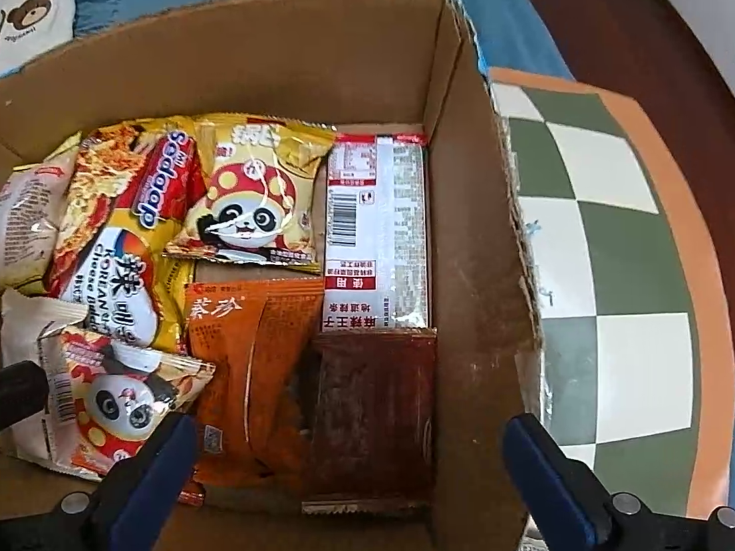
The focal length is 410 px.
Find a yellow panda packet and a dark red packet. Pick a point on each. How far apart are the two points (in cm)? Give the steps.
Yellow panda packet: at (257, 162), depth ≈ 19.7 cm
Dark red packet: at (372, 438), depth ≈ 18.5 cm
Difference across the image ≈ 14.6 cm
Depth difference = 19.7 − 18.5 = 1.2 cm
Distance = √(difference across the image² + depth difference²) = √(14.6² + 1.2²) = 14.6 cm
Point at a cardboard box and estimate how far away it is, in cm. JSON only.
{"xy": [331, 54], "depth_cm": 18.0}
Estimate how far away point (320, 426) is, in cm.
18.1
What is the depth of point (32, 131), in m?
0.205
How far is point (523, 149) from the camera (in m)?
0.236
